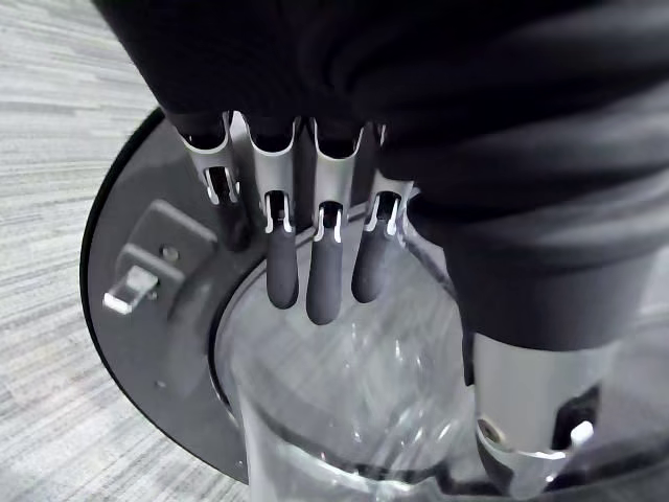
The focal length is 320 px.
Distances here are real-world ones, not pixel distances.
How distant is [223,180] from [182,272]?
0.094m

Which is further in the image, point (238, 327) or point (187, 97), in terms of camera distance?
point (238, 327)

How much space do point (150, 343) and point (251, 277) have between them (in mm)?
94

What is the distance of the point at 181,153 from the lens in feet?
0.505

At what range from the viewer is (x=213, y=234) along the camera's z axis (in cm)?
18.1

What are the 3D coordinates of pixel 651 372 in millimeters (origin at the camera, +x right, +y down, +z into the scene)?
(169, 61, 171)

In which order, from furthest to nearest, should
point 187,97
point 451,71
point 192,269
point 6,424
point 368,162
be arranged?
point 6,424 → point 192,269 → point 368,162 → point 187,97 → point 451,71

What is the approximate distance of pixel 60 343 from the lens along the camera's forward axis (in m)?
0.473

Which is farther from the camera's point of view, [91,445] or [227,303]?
[91,445]

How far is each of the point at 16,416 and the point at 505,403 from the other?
580 mm

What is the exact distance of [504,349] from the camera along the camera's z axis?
68 millimetres

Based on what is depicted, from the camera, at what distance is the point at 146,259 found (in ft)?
0.615

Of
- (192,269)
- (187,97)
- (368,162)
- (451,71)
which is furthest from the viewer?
(192,269)

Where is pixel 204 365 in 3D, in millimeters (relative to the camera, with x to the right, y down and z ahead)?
(-104, 79, 239)

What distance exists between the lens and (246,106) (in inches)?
2.95

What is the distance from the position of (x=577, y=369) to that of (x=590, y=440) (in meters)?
0.183

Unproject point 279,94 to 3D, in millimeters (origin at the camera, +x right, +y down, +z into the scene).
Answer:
(-14, -36, 69)

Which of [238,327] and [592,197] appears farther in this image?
[238,327]

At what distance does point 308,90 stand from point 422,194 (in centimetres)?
3.2

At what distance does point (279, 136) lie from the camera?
0.101 m

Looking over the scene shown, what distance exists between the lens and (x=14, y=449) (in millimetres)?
377

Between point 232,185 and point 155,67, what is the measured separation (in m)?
0.062

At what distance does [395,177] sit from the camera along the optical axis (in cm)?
7.0
